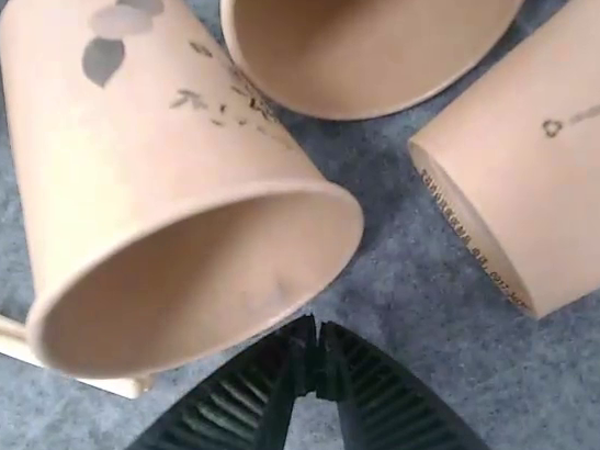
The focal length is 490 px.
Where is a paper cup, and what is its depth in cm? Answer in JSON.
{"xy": [176, 200], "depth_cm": 8.1}
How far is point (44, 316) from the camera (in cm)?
8.6
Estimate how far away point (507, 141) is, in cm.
10.0
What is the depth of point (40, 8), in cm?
11.2
